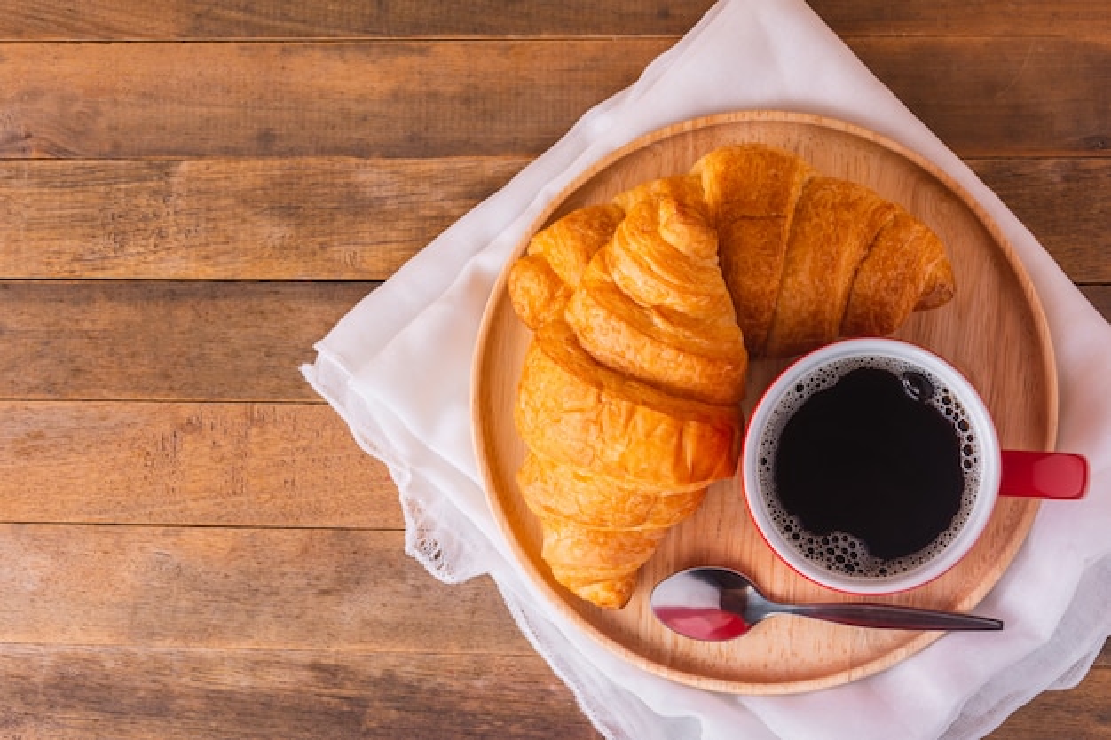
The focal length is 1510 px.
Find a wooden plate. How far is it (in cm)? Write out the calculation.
Position in the image: (723, 522)
Edges: (627, 655), (957, 187)
Apparent size = sqrt((957 - 627)**2 + (655 - 187)**2) = 573 px
Actual size ~ 20.9 cm
Depth = focal length * actual size / apparent size = 1510 * 20.9 / 573 = 55.1 cm
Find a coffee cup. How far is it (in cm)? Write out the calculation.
Position in the image: (882, 465)
Edges: (740, 462), (1085, 476)
Apparent size = sqrt((1085 - 740)**2 + (476 - 462)**2) = 345 px
Actual size ~ 11.6 cm
Depth = focal length * actual size / apparent size = 1510 * 11.6 / 345 = 50.8 cm
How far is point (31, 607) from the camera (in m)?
0.67
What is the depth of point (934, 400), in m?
0.50
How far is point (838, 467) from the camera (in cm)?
51.5
